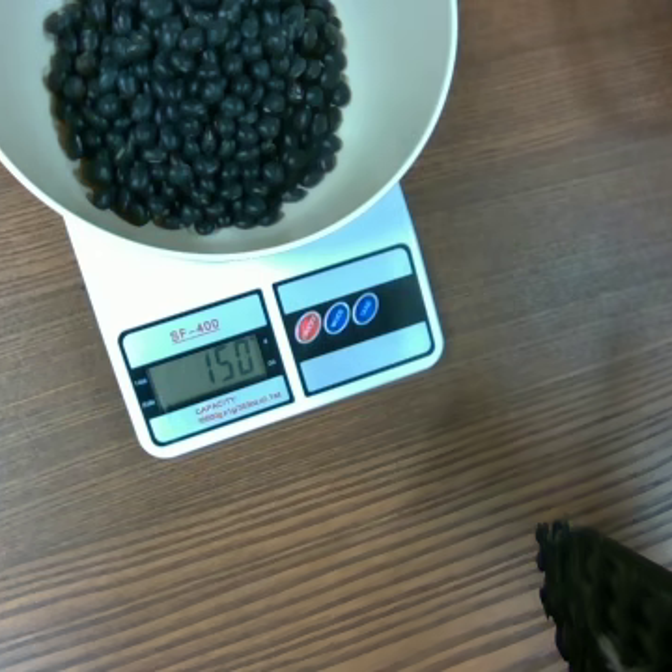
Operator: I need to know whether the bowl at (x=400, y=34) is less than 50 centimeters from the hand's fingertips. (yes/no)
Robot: Yes.
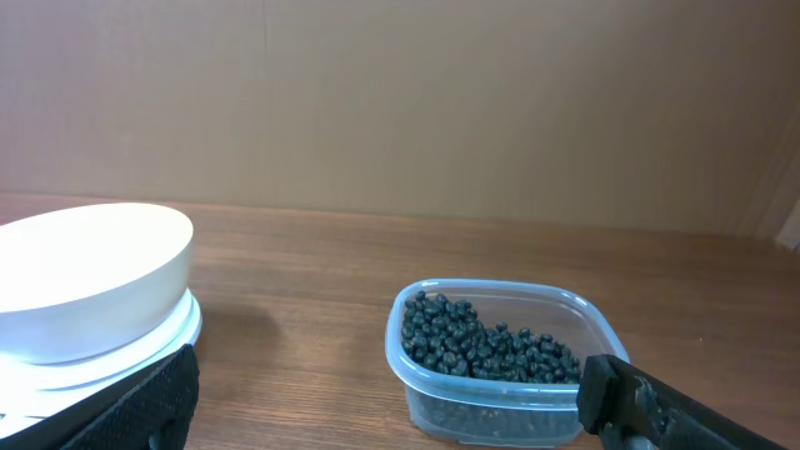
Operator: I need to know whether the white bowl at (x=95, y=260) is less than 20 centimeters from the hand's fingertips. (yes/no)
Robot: No.
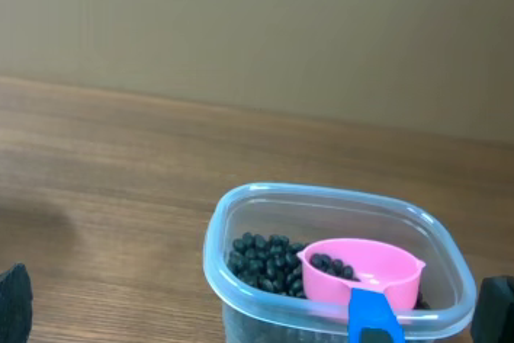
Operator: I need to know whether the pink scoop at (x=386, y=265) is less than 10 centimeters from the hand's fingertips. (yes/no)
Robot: No.
